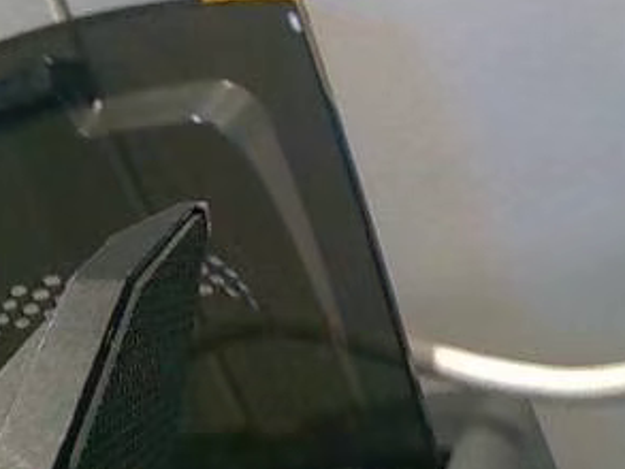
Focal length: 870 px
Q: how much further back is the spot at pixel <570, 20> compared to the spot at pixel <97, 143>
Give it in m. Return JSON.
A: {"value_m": 0.08}
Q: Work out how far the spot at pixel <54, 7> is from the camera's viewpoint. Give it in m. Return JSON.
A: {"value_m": 0.70}
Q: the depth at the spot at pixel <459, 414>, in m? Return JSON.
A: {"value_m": 0.46}
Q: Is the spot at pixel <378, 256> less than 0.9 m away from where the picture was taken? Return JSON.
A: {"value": true}
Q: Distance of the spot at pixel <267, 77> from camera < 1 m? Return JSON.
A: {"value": true}
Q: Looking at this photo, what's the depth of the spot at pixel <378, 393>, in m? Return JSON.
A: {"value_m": 0.45}
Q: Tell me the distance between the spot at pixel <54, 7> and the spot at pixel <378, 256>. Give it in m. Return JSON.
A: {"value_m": 0.41}
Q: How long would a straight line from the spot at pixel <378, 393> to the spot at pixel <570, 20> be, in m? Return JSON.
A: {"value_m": 0.29}
